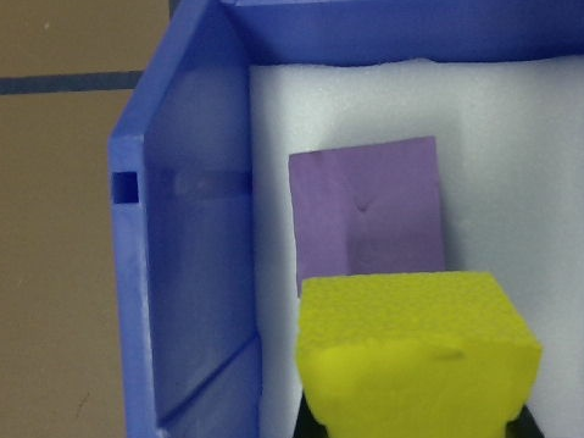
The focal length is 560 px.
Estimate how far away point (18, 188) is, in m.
0.330
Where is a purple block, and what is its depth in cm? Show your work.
Position in the image: (367, 219)
Opposite edges: (294, 222), (440, 203)
Span in the image = sqrt((440 - 294)^2 + (222 - 203)^2) = 147 px
Real span: about 5.8 cm
Depth = focal length * real span / span in the image = 560 * 5.8 / 147 = 22.1 cm
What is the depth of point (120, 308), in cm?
18.5
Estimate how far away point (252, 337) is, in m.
0.282
